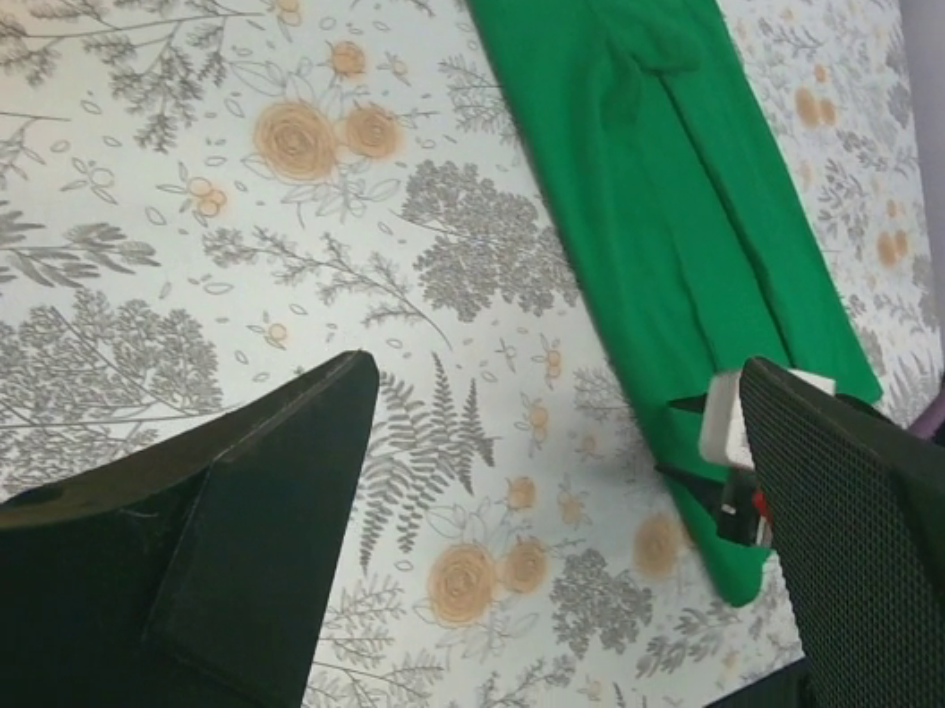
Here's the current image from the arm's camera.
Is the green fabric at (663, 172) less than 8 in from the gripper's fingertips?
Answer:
no
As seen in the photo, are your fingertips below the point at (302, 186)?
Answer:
yes
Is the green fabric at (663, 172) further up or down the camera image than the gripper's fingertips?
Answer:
up
